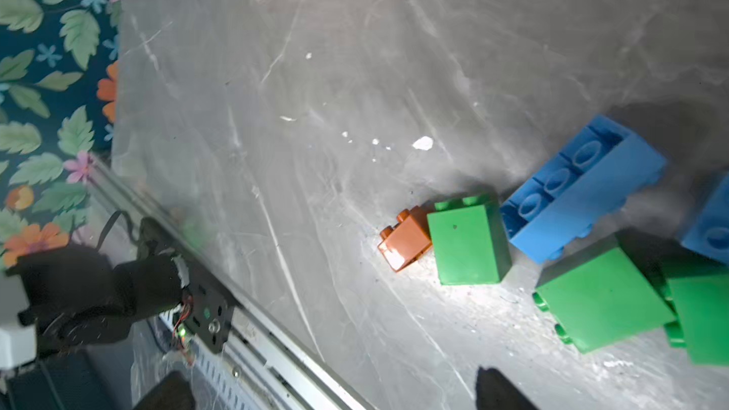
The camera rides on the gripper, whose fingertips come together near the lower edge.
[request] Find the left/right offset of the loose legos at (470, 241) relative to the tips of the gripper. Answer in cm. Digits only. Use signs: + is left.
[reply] -7.6
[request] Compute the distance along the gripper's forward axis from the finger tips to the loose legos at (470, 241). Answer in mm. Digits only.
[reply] 85
